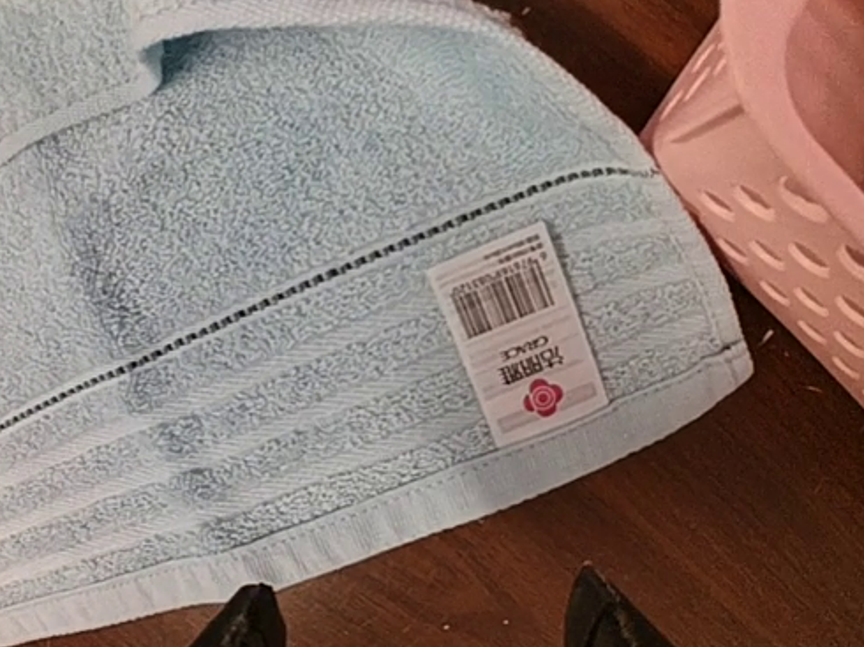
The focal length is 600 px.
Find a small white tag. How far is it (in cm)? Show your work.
Location: (506, 300)
Edge pixels: (484, 245), (557, 427)
Apparent size = √((557 − 484)² + (427 − 245)²) = 196 px
Actual size ≈ 4.9 cm
Distance from the camera = focal length × actual size / apparent size = 600 × 4.9 / 196 = 15.0 cm
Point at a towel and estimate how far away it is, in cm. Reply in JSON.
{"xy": [173, 136], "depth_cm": 14.3}
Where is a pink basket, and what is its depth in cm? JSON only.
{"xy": [766, 131], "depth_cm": 5.8}
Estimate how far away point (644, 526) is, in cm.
14.7
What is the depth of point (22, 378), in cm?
15.0
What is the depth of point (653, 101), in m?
0.139
